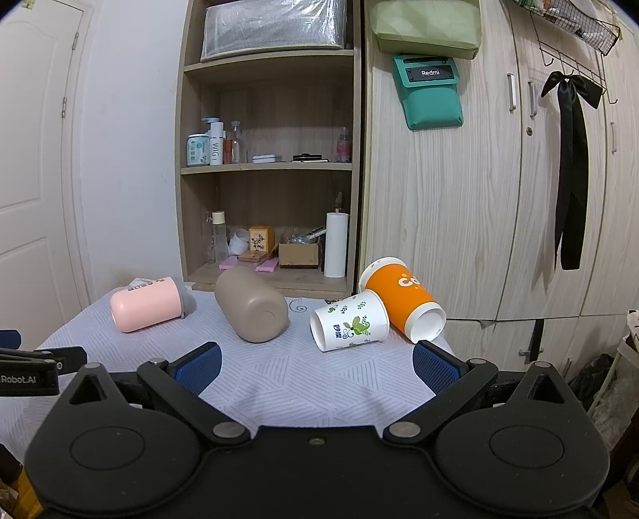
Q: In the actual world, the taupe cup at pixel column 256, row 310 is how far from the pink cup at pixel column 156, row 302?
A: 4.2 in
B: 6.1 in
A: B: 6.1 in
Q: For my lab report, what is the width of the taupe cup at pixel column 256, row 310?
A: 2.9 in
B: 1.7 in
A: A: 2.9 in
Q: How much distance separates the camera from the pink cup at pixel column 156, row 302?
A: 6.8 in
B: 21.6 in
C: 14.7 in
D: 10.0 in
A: C: 14.7 in
